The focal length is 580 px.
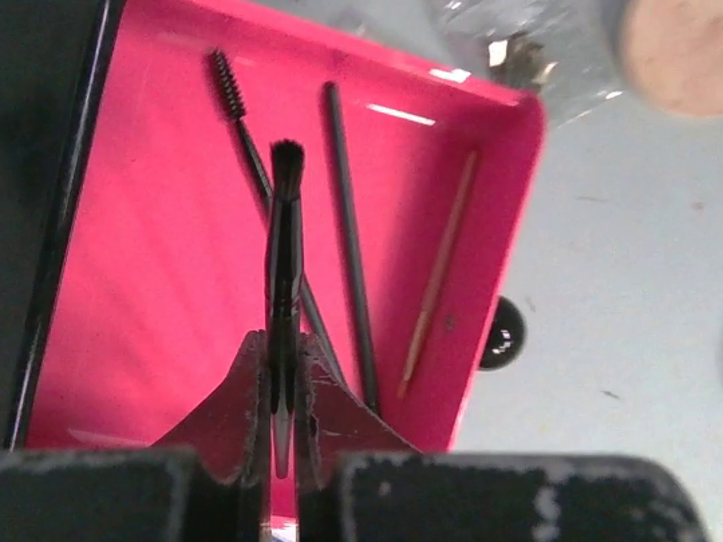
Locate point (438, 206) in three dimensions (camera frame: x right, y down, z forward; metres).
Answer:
(0.029, -0.025, 0.231)

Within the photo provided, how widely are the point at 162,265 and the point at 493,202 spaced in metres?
0.123

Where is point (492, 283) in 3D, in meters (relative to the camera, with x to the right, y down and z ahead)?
(0.044, 0.004, 0.205)

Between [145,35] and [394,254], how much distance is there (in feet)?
0.398

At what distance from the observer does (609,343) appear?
0.346 meters

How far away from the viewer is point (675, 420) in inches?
13.84

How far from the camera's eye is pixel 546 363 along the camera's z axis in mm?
346

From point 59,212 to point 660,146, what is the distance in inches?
12.32

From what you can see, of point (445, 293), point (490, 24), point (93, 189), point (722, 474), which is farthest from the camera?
point (722, 474)

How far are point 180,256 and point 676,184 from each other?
0.276 metres

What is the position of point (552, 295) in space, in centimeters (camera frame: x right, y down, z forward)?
(10.7, 1.4, 34.2)

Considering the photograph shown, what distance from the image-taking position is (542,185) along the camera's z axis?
0.337 m

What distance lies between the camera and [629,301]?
34.4 cm

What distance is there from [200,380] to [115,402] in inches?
1.29

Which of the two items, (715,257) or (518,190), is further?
(715,257)

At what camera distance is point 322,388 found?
0.332 ft

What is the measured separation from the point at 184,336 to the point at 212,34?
110 millimetres

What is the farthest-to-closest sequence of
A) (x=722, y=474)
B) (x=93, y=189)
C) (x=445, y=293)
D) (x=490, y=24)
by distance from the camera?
(x=722, y=474) → (x=490, y=24) → (x=445, y=293) → (x=93, y=189)

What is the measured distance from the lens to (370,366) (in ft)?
0.768

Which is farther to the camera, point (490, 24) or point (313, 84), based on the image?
point (490, 24)

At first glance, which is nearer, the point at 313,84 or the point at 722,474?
the point at 313,84

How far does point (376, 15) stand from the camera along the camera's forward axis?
1.065 feet

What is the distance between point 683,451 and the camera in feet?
1.160
